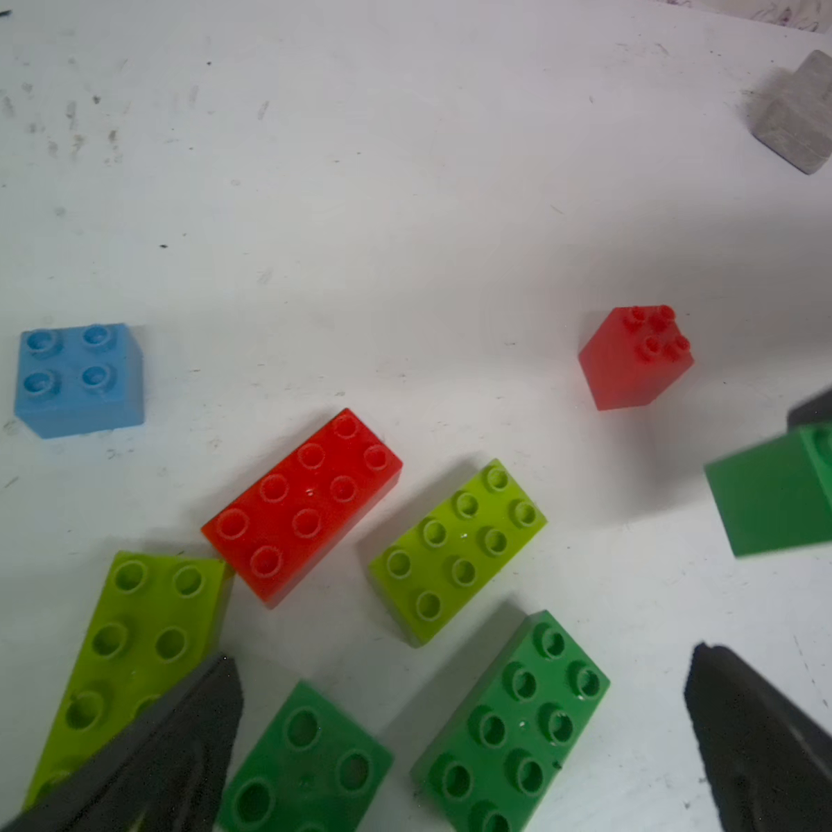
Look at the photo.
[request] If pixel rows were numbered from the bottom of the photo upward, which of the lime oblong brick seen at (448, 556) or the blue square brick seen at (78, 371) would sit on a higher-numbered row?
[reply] The blue square brick.
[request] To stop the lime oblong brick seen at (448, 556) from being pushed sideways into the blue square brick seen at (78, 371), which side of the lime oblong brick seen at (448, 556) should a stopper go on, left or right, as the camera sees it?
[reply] Left.
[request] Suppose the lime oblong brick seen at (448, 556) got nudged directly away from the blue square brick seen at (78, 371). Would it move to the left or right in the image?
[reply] Right.
